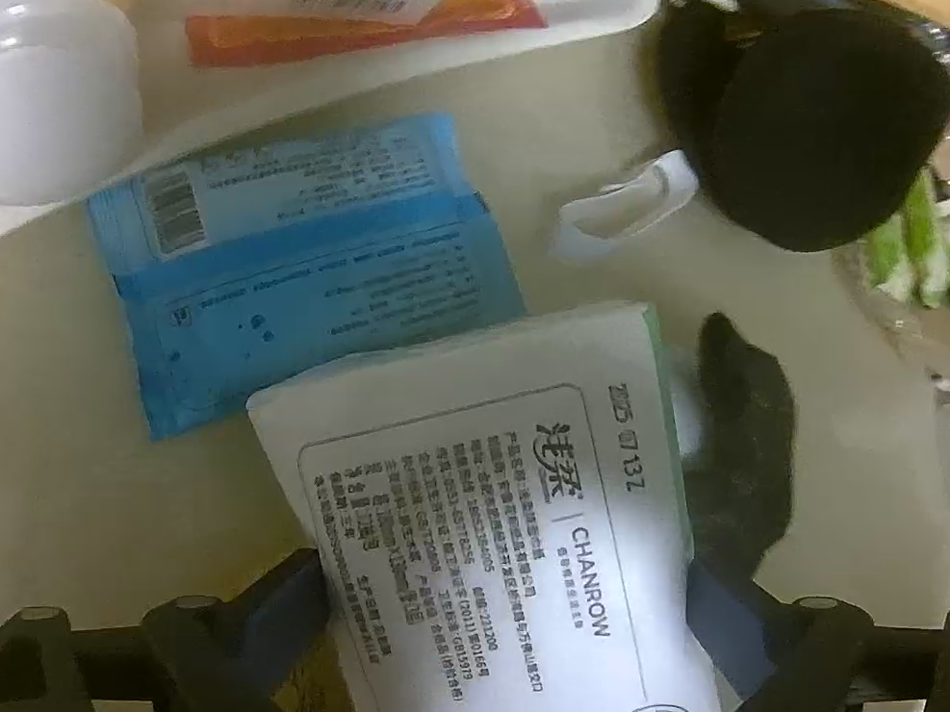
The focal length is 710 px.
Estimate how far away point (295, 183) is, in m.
0.197
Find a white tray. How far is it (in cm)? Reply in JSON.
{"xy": [594, 10], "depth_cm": 27.7}
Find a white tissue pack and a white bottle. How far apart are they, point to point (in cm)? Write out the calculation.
White tissue pack: at (488, 529), depth ≈ 13.5 cm
White bottle: at (36, 77), depth ≈ 11.5 cm
Difference in the image plane ≈ 13.4 cm
Depth difference = 13.5 − 11.5 = 2.0 cm
Distance = √(difference in the image plane² + depth difference²) = √(13.4² + 2.0²) = 13.5 cm
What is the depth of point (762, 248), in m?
0.329
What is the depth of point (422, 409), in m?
0.135
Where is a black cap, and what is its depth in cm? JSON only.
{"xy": [815, 135], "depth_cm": 25.9}
